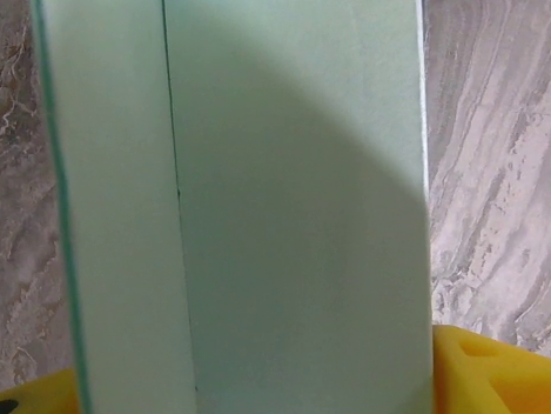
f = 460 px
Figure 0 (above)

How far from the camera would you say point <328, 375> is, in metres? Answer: 0.072 metres.
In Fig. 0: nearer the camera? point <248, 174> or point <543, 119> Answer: Point <248, 174>.
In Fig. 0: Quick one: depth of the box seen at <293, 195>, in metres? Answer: 0.069 metres.
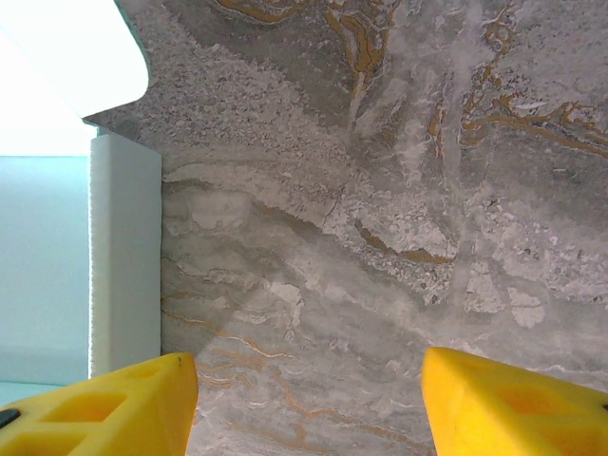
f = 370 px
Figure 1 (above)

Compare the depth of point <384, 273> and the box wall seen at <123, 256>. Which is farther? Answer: Point <384, 273>.
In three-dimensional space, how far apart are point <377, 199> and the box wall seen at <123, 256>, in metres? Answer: 0.092 metres.
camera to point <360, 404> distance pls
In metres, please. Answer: 0.148 metres.
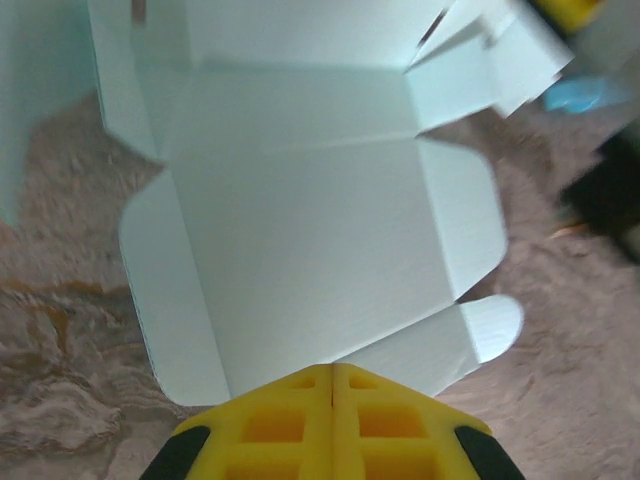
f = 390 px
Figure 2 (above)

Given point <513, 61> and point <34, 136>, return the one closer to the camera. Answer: Point <34, 136>.
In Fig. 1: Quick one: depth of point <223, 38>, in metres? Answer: 0.146 metres.
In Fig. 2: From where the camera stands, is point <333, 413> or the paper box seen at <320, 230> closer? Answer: Point <333, 413>.
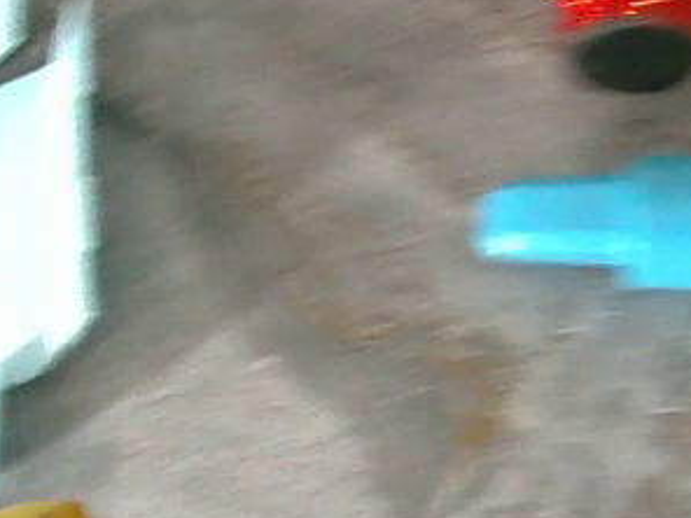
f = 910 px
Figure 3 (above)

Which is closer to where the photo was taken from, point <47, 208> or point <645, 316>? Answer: Point <645, 316>.
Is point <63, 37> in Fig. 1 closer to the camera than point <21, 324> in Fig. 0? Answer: Yes.
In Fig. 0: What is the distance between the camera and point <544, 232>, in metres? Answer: 0.153 metres.
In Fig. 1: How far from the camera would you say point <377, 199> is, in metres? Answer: 0.143 metres.
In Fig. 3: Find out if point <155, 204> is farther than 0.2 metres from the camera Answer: Yes.
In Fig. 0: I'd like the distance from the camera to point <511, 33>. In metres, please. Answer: 0.147 metres.
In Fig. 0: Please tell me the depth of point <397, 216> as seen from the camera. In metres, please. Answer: 0.068 metres.
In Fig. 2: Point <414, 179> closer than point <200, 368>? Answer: No.
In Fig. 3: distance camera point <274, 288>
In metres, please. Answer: 0.256 metres.
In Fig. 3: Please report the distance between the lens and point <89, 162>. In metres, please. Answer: 0.290 metres.
